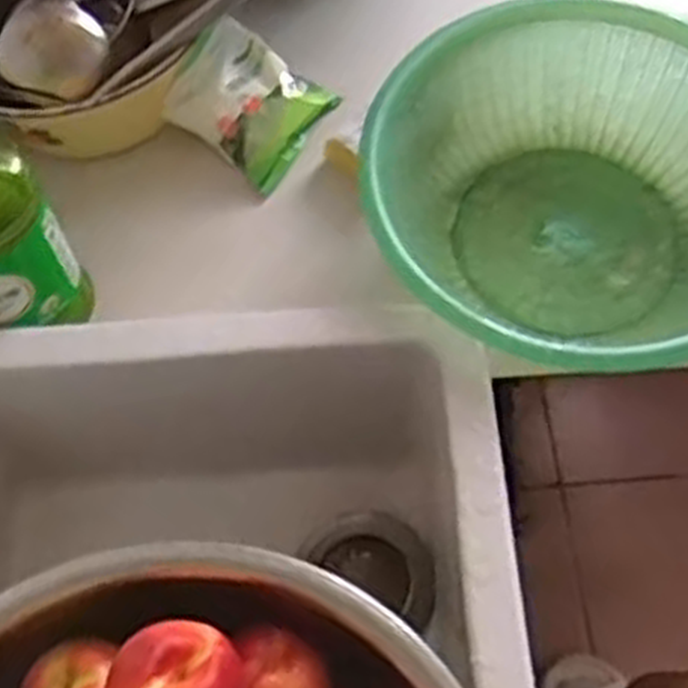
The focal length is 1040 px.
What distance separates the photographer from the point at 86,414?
741 mm

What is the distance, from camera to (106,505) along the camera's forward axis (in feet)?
2.922

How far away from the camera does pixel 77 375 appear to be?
70.0 cm

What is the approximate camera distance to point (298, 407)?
2.466ft

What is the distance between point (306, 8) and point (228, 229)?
297 mm

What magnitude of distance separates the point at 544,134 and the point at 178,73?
29.9 cm

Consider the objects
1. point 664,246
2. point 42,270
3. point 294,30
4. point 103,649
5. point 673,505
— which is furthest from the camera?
point 673,505

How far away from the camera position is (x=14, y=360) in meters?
0.691

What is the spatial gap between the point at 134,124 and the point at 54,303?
0.184 metres

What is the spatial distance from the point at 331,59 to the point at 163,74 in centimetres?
29.4

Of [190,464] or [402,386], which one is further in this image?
[190,464]

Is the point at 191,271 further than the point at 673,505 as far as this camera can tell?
No

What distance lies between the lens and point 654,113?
31.14 inches

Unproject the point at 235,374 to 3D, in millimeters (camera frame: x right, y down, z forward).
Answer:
(-74, 20, 711)

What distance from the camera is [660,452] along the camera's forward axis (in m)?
1.418

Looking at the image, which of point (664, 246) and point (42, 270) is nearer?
point (42, 270)

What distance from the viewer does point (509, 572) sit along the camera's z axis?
621 millimetres

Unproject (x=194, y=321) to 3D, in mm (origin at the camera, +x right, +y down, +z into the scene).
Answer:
(-101, -15, 706)

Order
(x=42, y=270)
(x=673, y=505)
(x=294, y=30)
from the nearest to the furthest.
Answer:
(x=42, y=270)
(x=294, y=30)
(x=673, y=505)

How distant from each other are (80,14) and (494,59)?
1.046 ft

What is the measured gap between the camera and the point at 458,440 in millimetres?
668

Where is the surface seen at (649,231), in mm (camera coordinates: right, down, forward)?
(233, -87, 798)

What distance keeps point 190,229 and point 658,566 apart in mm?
880
